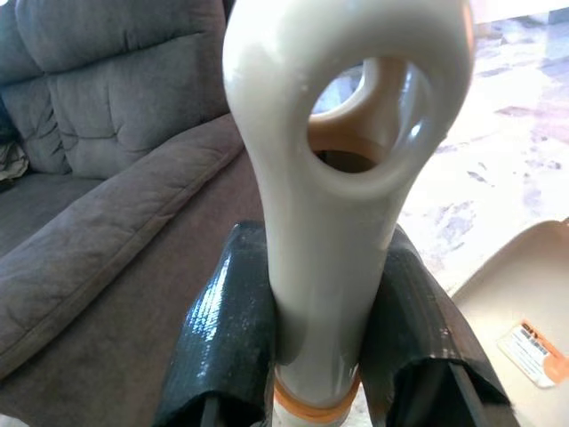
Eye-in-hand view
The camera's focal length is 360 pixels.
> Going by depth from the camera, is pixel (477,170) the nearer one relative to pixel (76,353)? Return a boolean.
false
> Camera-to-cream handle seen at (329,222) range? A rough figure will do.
roughly 0.06 m
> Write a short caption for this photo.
Gripper holding a handle beside a sofa
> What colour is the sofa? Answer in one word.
Grey
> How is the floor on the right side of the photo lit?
It is very brightly lit and looks washed out in places.
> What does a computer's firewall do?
Filters network traffic
